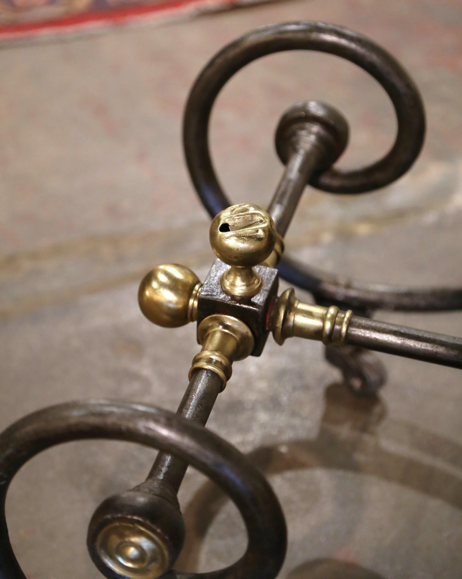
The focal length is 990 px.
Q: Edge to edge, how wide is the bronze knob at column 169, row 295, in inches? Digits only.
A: 2.0
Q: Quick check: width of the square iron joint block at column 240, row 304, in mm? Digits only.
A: 54
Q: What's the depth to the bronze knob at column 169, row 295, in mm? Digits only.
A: 790
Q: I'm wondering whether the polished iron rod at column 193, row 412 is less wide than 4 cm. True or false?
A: True.
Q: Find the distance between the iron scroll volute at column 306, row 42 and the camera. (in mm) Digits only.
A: 882
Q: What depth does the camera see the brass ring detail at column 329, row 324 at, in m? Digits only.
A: 0.769
